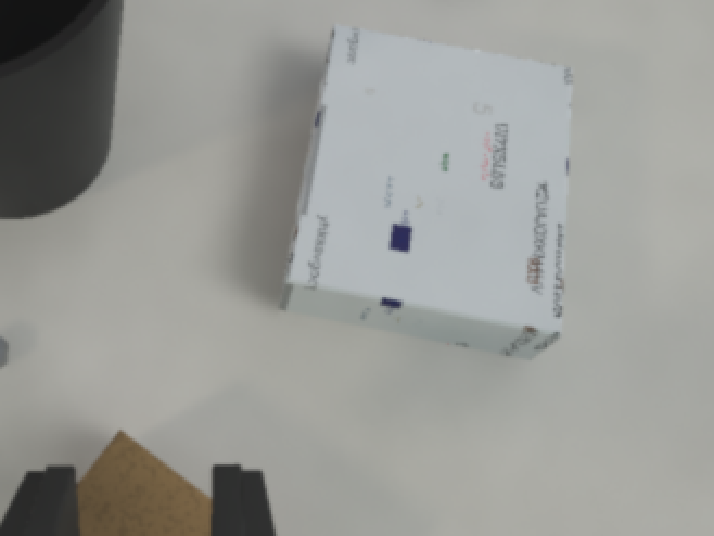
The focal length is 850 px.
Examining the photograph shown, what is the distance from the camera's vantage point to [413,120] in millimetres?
239

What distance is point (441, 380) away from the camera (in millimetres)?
237

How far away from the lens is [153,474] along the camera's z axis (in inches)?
7.68

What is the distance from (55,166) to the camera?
0.678ft

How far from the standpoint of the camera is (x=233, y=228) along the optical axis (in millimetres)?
243

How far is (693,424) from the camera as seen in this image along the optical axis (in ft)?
0.805

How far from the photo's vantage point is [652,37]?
293mm
